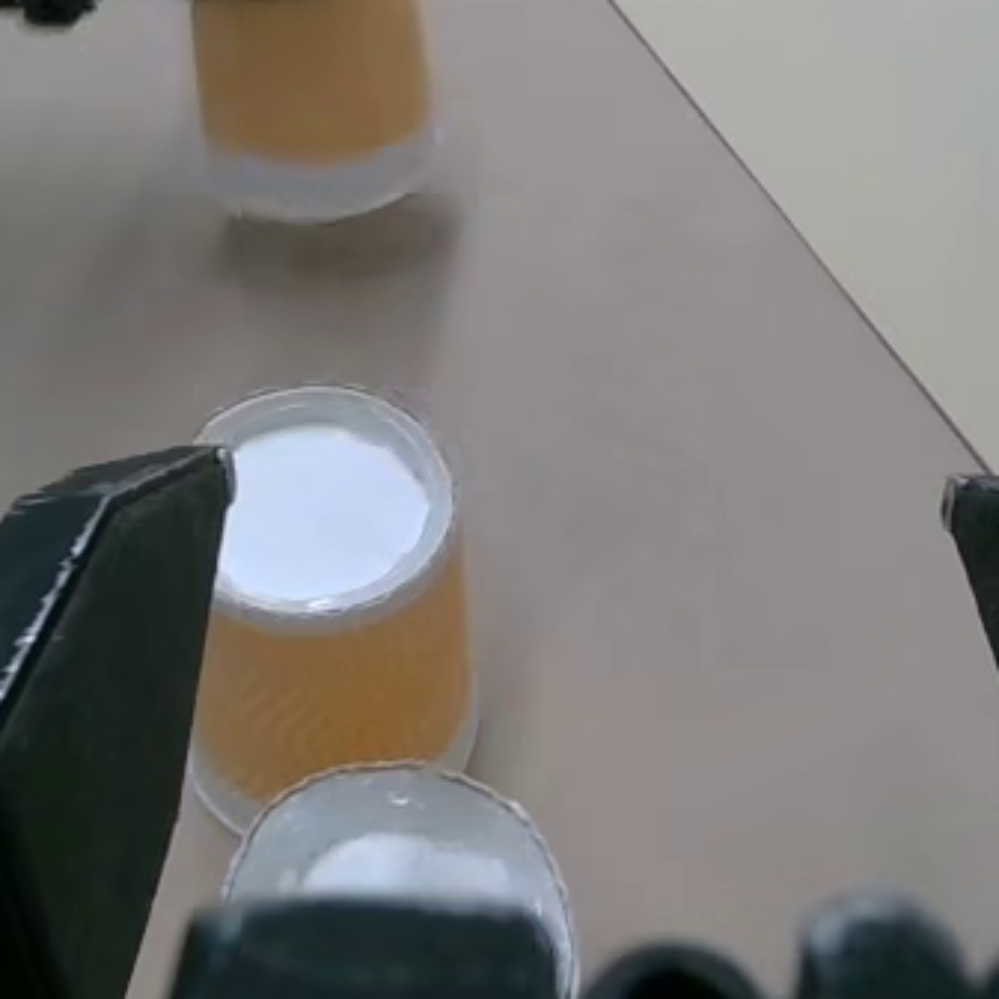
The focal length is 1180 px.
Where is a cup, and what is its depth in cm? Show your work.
Location: (379, 831)
Edges: (260, 814), (566, 901)
Apparent size = √((566 - 260)² + (901 - 814)²) = 318 px
Actual size ≈ 4.8 cm
Depth = focal length · actual size / apparent size = 1180 · 4.8 / 318 = 17.8 cm
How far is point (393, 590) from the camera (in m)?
0.203
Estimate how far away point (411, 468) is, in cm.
22.4
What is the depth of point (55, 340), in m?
0.338
